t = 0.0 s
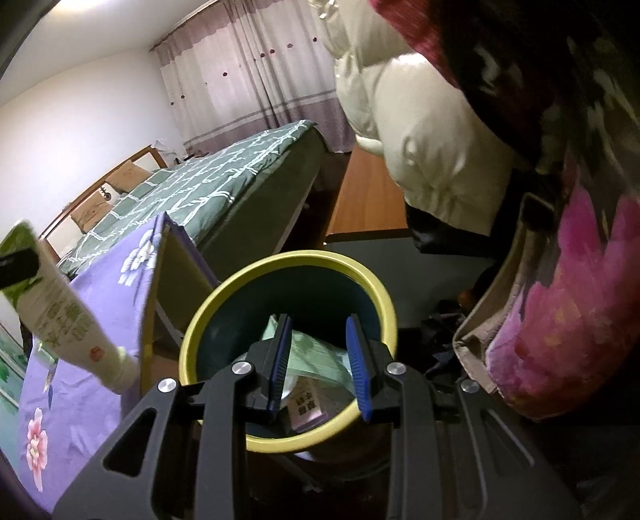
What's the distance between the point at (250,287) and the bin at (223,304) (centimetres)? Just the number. 4.3
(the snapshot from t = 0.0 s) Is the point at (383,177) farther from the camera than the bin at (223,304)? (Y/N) Y
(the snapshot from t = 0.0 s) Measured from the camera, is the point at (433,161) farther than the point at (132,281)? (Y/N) N
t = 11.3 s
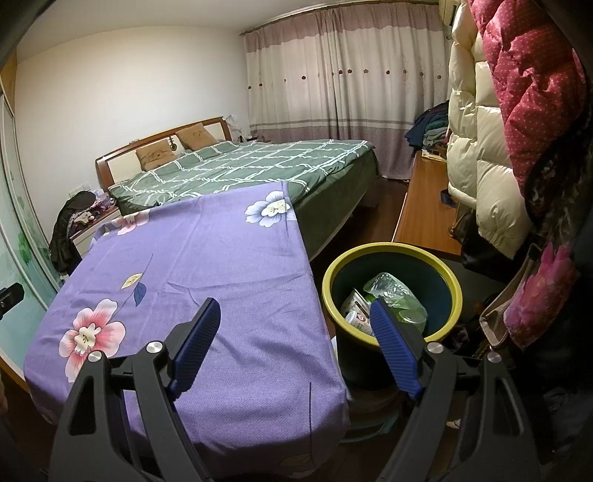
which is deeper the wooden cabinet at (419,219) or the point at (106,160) point at (106,160)
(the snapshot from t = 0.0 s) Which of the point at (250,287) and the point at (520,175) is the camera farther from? point at (250,287)
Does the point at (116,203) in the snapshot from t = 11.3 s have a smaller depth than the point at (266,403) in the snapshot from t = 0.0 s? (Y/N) N
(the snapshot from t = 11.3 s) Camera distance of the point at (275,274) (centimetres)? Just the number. 31.1
